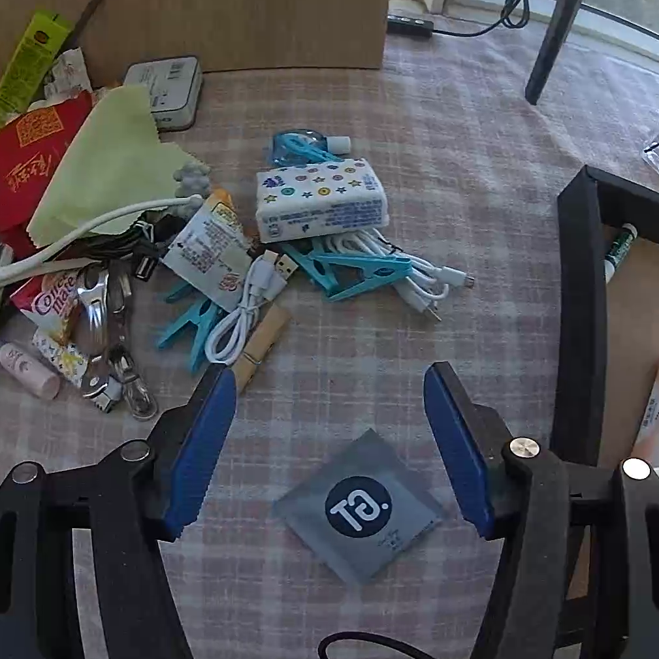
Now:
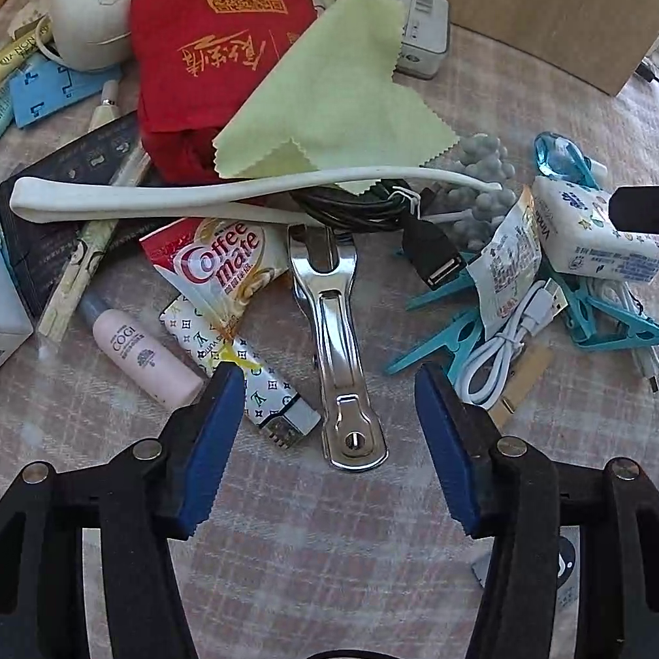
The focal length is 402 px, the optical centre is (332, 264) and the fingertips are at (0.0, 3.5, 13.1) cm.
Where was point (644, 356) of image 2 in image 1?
[405, 292]
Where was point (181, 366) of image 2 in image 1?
[43, 368]
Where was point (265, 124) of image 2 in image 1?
[52, 209]
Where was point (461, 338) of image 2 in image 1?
[201, 313]
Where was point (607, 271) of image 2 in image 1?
[317, 228]
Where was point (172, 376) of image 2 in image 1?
[37, 375]
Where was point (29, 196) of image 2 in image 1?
out of view
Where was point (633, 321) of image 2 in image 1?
[368, 263]
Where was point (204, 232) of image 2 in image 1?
[46, 283]
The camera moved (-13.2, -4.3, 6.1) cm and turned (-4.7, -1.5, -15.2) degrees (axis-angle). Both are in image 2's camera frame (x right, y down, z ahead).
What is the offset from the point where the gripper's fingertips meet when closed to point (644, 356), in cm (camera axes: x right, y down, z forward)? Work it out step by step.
Match in image 1: (405, 292)
Lens distortion: too large to triangulate
Depth by eye ≈ 17.3 cm
Right of the camera ≈ 17.8 cm
Down from the camera ≈ 5.3 cm
From the fingertips = (right, down, depth) - fingertips = (17.8, 5.3, 17.3) - (0.0, 3.5, 13.1) = (17.8, 1.8, 4.2) cm
Between the fingers? no
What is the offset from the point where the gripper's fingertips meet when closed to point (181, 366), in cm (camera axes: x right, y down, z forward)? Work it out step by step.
Match in image 1: (43, 368)
Lens distortion: too large to triangulate
Depth by eye ≈ 15.5 cm
Right of the camera ≈ -6.2 cm
Down from the camera ≈ 4.2 cm
From the fingertips = (right, down, depth) - fingertips = (-6.2, 4.2, 15.5) - (0.0, 3.5, 13.1) = (-6.2, 0.7, 2.4) cm
Between the fingers? no
